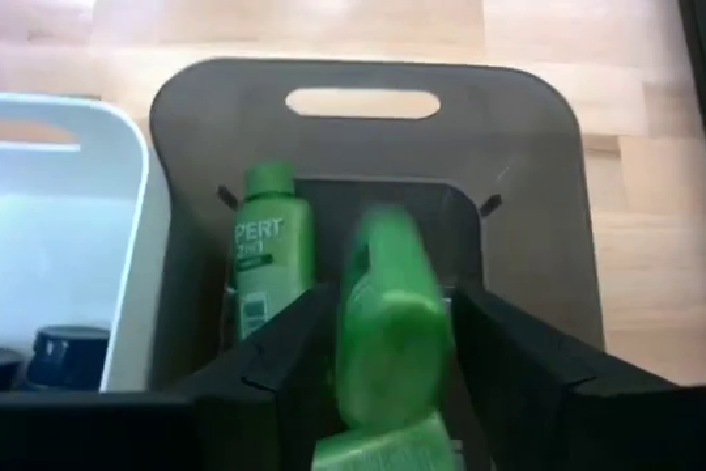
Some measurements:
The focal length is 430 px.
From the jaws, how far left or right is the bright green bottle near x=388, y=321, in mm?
5 left

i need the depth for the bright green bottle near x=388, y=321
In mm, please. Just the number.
89

